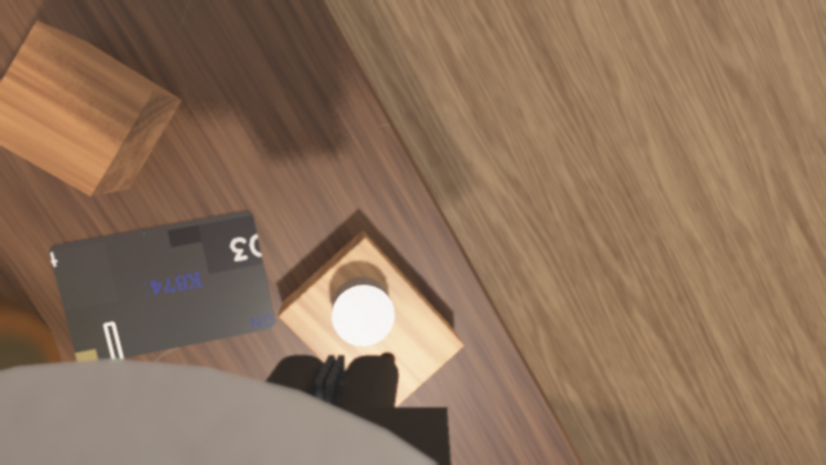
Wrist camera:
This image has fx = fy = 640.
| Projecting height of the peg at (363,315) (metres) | 0.017 |
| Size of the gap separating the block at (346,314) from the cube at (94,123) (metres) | 0.081 |
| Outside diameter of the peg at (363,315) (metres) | 0.024 |
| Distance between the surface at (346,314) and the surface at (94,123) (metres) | 0.114 |
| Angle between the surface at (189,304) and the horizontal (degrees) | 0 |
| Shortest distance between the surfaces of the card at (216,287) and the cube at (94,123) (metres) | 0.018 |
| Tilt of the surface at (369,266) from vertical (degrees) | 90 |
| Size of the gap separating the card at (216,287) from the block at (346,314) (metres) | 0.004 |
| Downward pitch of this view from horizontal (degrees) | 80 |
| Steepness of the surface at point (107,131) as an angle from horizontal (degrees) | 0 |
